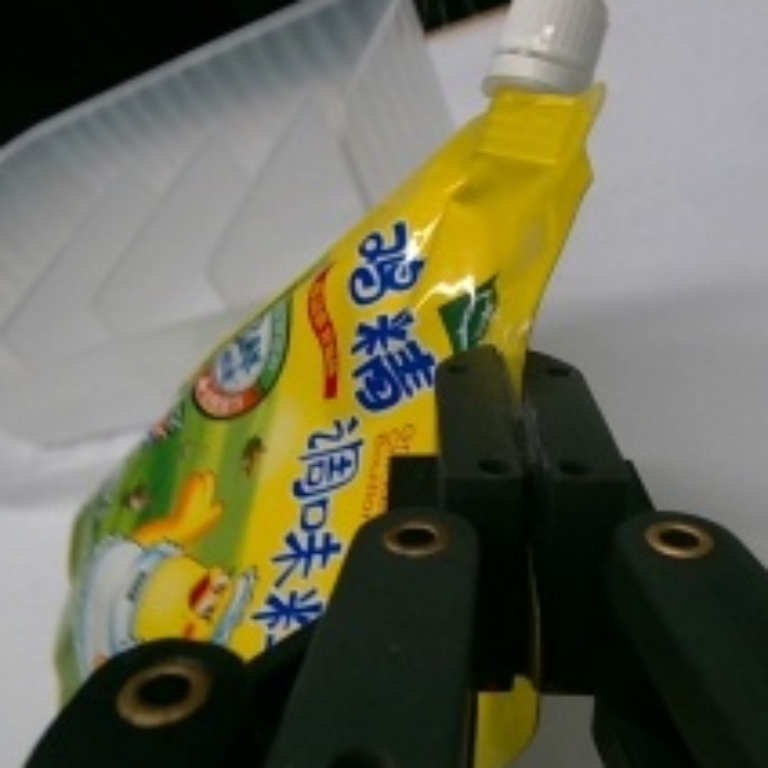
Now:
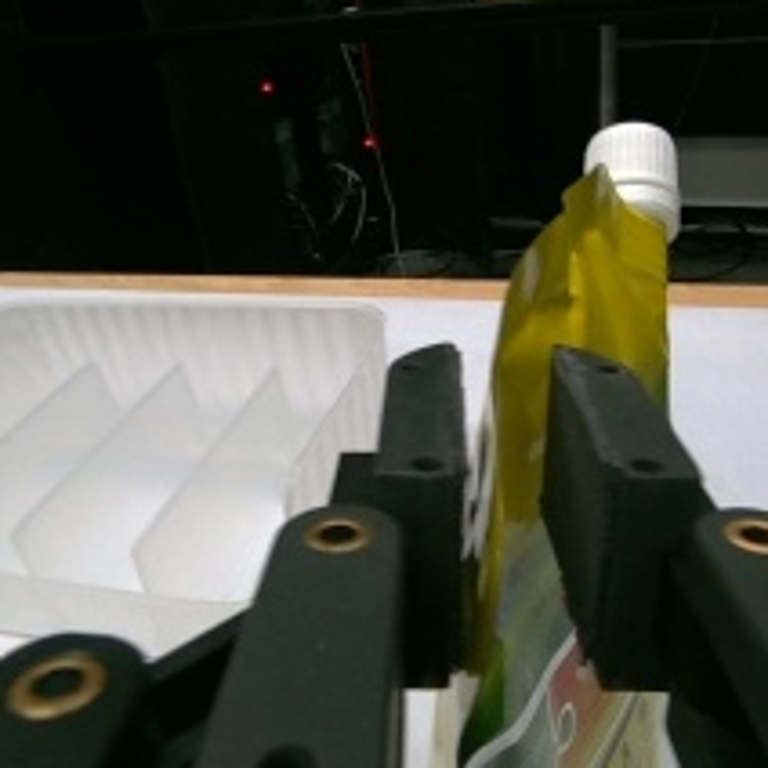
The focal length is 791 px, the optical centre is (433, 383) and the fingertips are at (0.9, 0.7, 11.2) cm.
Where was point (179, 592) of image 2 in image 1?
[257, 294]
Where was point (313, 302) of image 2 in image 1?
[315, 4]
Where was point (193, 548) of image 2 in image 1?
[264, 250]
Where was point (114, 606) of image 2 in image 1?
[200, 333]
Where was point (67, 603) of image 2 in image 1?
[156, 352]
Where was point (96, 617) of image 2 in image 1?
[187, 357]
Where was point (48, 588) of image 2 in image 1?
[136, 344]
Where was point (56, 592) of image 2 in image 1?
[143, 345]
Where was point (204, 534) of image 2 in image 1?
[270, 236]
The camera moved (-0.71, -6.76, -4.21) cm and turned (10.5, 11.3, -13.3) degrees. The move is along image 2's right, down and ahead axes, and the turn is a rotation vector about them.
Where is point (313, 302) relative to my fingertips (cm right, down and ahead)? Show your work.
Same point in image 1: (315, 4)
Lens distortion: small
Without the rotation = (315, 4) rotated by (-10.5, -11.3, 13.3) degrees = (237, 125)
Disparity in y = 125 - 302 = -177 px
Pixels from centre = 125 - 383 = -258 px
Depth = (focal length × move down - pixels from centre × move ahead) / disparity = (791 × (-6.76) - (-258) × (-4.21)) / (-177) = (-5347.16 - 1086.18) / (-177) = -6433.34 / (-177) = 36.3 cm
Right of the camera = (x - centre x) × depth / focal length = (313 - 433) × 36.3 / 791 = -5.5 cm
Down from the camera = (y - centre y) × depth / focal length = (302 - 383) × 36.3 / 791 = -3.7 cm
From the fingertips = (right, down, depth) - fingertips = (-5.5, -3.7, 36.3) - (0.9, 0.7, 11.2) = (-6.4, -4.4, 25.1) cm
Between the fingers? no
